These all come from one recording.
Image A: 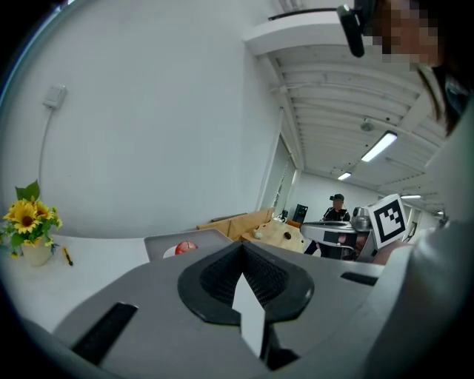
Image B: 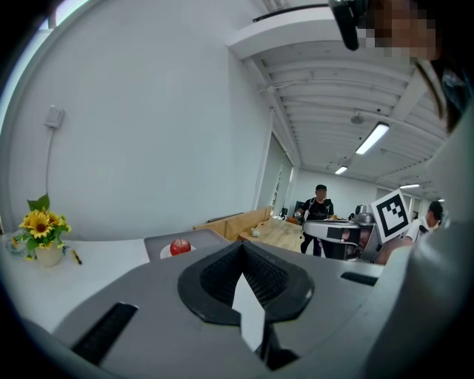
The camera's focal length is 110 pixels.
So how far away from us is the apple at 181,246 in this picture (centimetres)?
36.0 cm.
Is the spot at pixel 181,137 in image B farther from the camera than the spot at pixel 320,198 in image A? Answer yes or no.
No.
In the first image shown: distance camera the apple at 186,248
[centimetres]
32.2 cm.
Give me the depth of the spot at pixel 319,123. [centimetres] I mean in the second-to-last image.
173.6 cm.
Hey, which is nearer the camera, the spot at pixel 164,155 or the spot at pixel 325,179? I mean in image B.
The spot at pixel 164,155.
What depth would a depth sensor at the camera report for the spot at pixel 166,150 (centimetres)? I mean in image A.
51.4 cm.
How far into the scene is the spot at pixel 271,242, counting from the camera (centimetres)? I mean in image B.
131.6 cm.
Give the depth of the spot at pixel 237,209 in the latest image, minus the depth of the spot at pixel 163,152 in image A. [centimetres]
88.6 cm.
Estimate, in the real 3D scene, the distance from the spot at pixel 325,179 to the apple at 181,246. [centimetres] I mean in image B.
556.8 cm.
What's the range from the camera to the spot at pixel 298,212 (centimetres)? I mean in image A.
474.7 cm.
